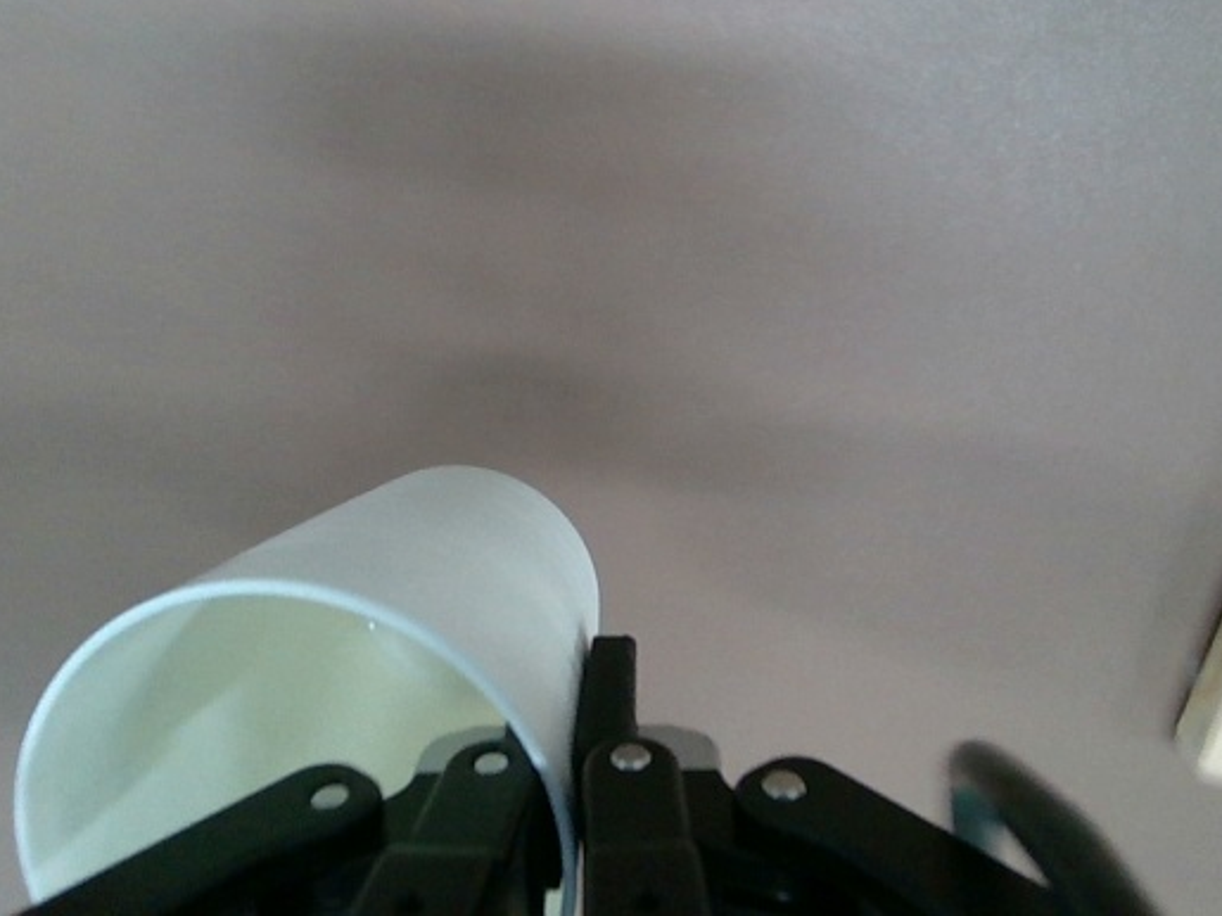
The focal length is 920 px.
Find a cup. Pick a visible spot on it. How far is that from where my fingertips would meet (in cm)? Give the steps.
Where the fingertips would meet: at (580, 684), depth ≈ 16.4 cm
Cup: at (423, 613), depth ≈ 11.8 cm
Forward = object depth - fingertip depth = 11.8 - 16.4 = -4.6 cm
Right of the fingertips ≈ -1.7 cm
Down from the fingertips ≈ -2.6 cm
Total distance = √(forward² + right² + down²) = √((-4.6)² + (-1.7)² + (-2.6)²) = 5.6 cm
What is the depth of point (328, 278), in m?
0.266
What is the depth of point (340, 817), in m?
0.105
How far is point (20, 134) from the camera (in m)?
0.264
